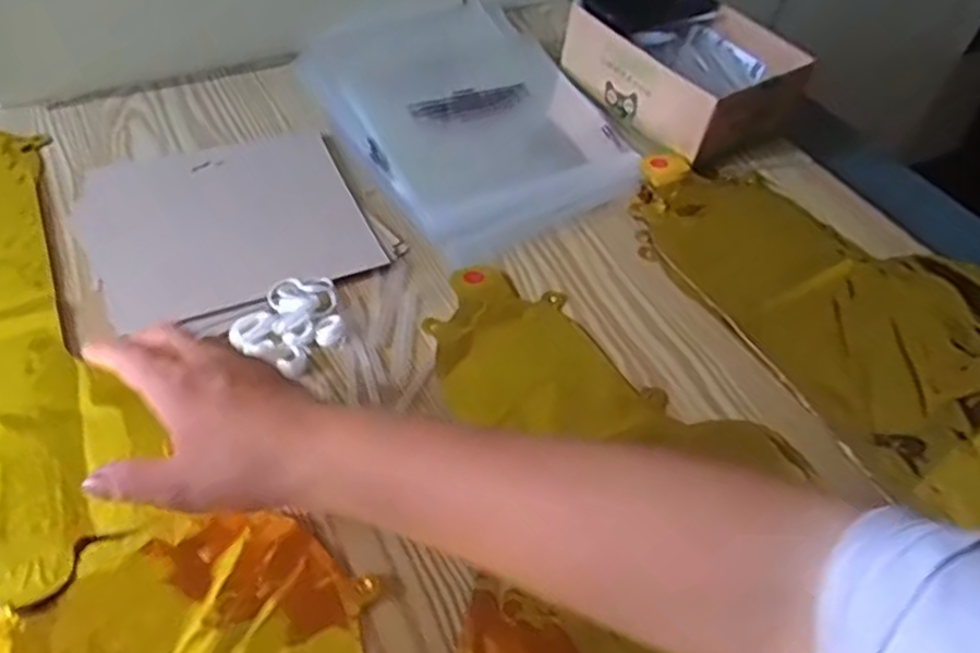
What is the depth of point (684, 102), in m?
0.648
